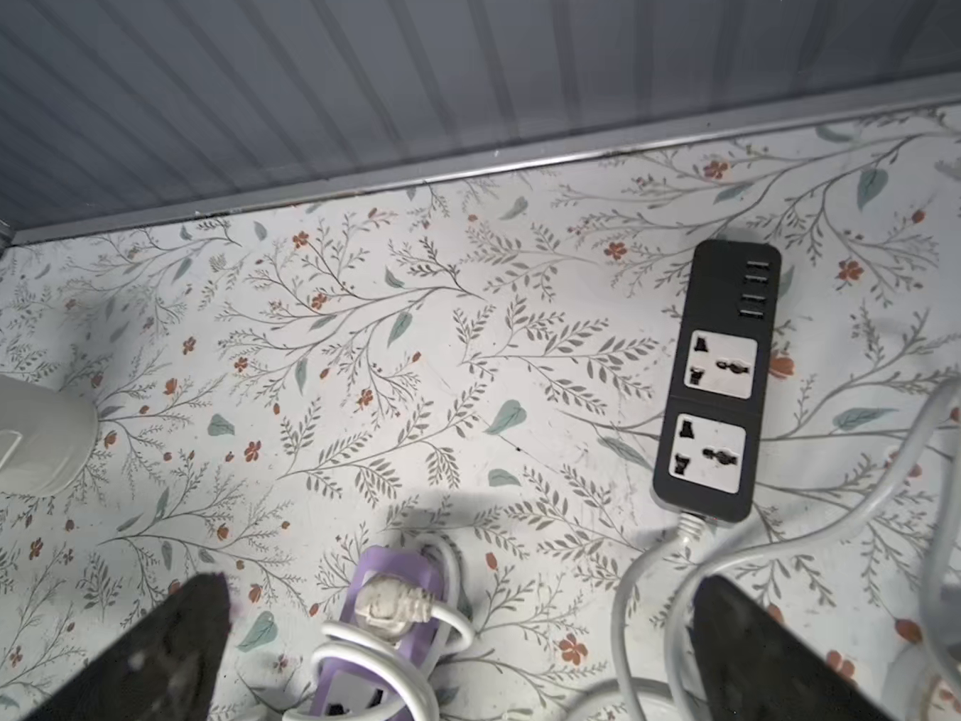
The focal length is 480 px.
Project the centers of the black power strip at [714, 410] and the purple power strip at [382, 564] onto the image's horizontal axis. Which end of the resulting interval, right or left, comes from the purple power strip at [382, 564]?
Answer: Left
If the camera photo were rotated 360 degrees, which side of the black power strip at [714, 410] would the purple power strip at [382, 564] appear on: right or left?
Answer: Left
Turn the image a quarter turn anticlockwise: which of the purple power strip at [382, 564] or the black power strip at [714, 410] is then nearer the left-hand edge?
Answer: The black power strip
